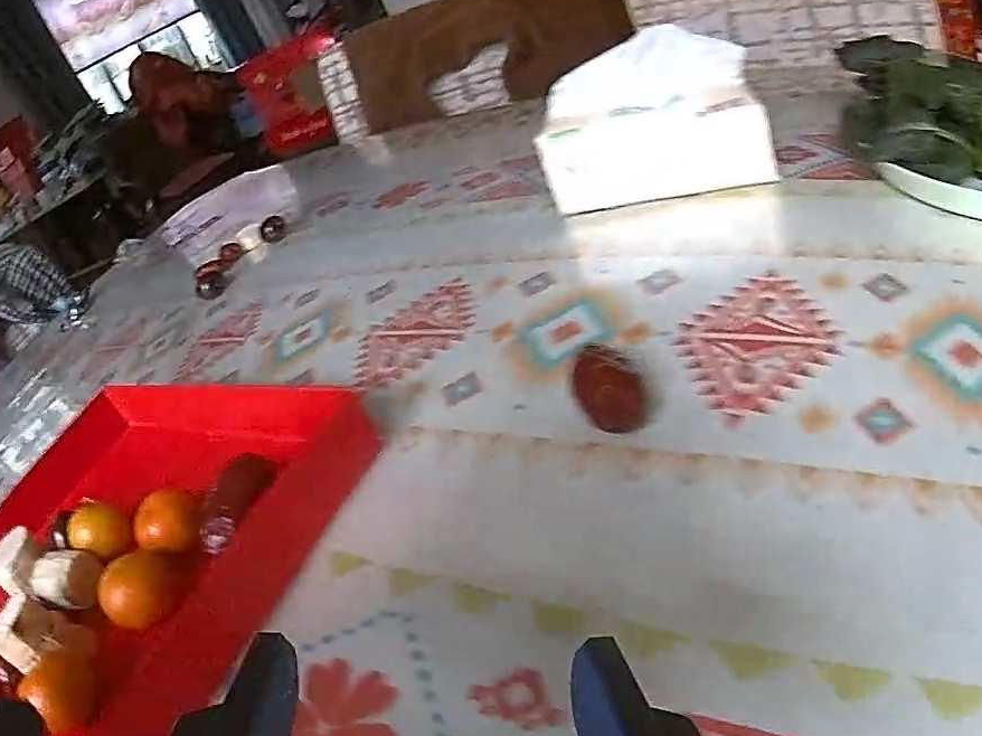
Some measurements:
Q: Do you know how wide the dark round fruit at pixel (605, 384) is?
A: 25 mm.
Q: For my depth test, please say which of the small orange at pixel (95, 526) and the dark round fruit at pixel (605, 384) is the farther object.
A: The small orange.
